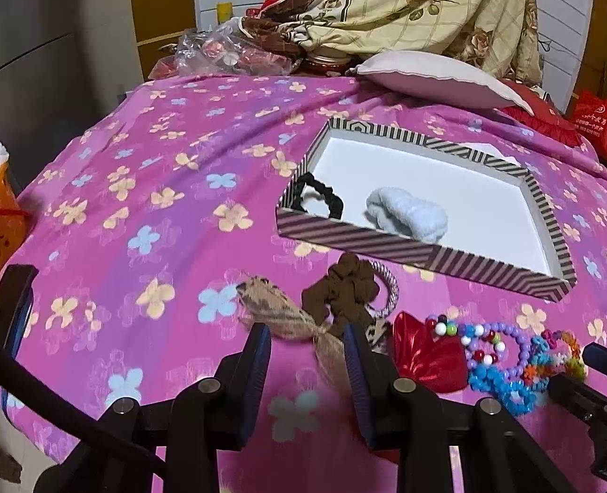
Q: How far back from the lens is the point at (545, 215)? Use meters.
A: Approx. 0.286 m
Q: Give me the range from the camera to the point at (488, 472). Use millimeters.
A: Approx. 40 mm
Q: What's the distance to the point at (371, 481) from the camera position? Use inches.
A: Approx. 5.6 in
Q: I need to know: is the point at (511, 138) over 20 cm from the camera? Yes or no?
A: Yes
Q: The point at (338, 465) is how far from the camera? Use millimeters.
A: Approx. 151 mm
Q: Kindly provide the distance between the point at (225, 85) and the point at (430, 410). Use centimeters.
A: Approx. 78.7 cm
